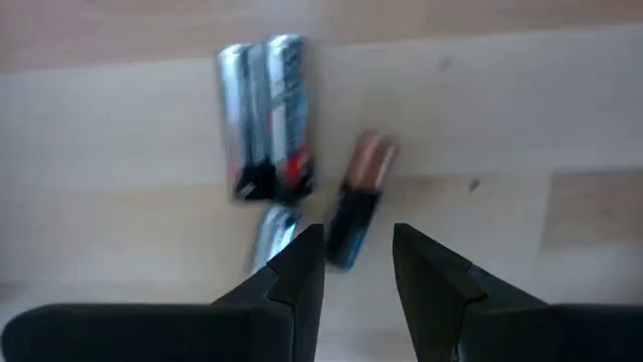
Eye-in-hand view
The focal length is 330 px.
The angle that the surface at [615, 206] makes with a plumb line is 90°.
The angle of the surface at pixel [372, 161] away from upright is 85°.
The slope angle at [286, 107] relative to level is 26°.
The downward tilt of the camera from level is 70°.
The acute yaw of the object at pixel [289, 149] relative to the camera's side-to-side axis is 89°.
